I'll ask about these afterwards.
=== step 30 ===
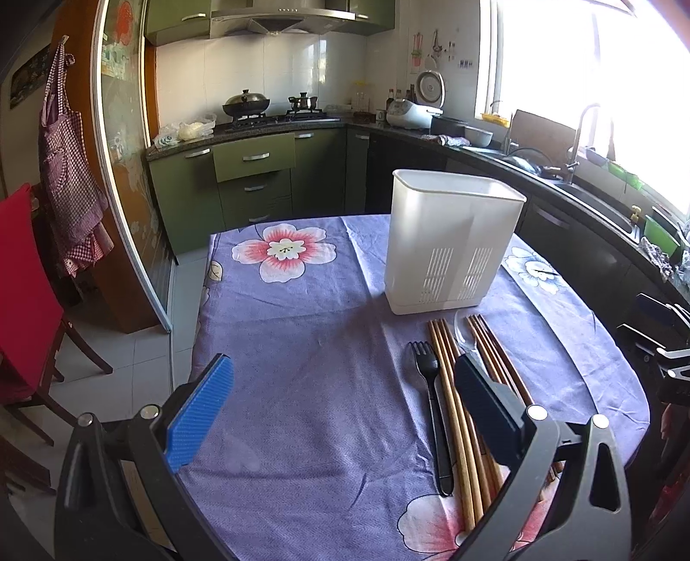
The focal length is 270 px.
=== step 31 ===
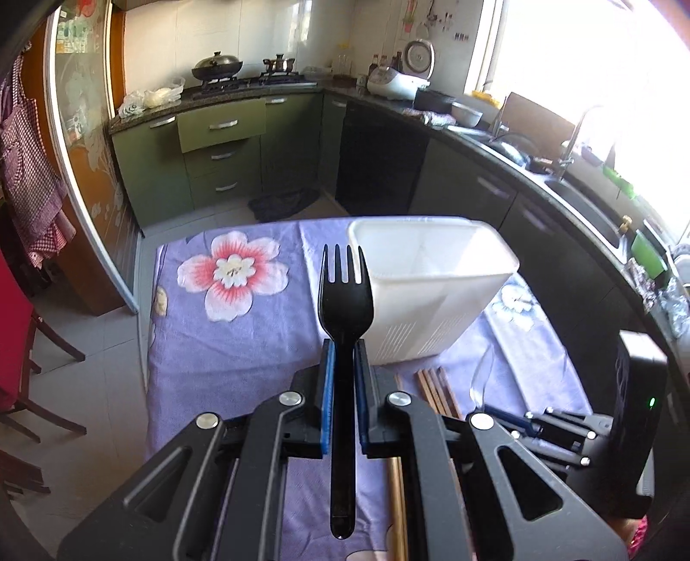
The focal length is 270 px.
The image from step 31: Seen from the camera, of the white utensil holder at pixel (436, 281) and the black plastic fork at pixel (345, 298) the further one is the white utensil holder.
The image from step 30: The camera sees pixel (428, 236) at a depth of 23.9 cm.
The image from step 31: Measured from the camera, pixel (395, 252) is 22.2 cm away.
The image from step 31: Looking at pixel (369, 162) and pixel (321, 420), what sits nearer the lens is pixel (321, 420).
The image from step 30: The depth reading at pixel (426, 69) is 133.4 cm.
